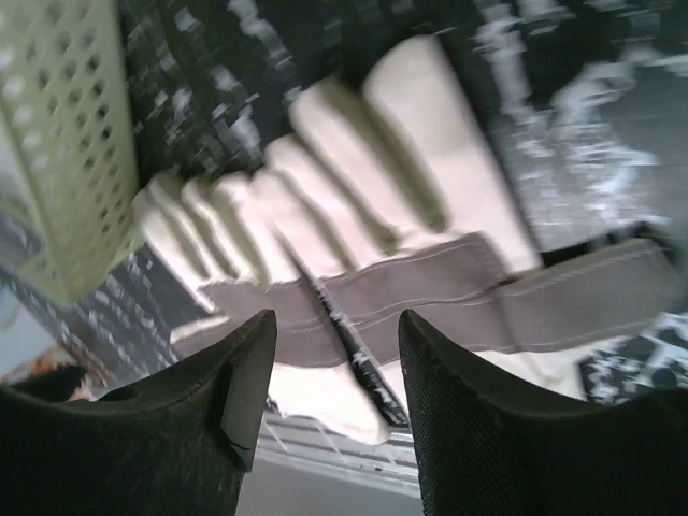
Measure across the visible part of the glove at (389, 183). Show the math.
True size ≈ 12.7 cm
Edge pixels: (316, 84), (473, 296)
Size in the image = √((473 − 316)² + (296 − 84)²) = 264 px
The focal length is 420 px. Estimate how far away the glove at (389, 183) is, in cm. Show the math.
Distance from the camera = focal length × true size / size in the image = 420 × 12.7 / 264 = 20.2 cm
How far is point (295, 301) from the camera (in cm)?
29.2
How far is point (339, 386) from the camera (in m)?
0.32
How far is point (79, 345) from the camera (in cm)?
67.7
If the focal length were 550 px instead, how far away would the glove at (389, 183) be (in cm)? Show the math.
Distance from the camera = focal length × true size / size in the image = 550 × 12.7 / 264 = 26.5 cm
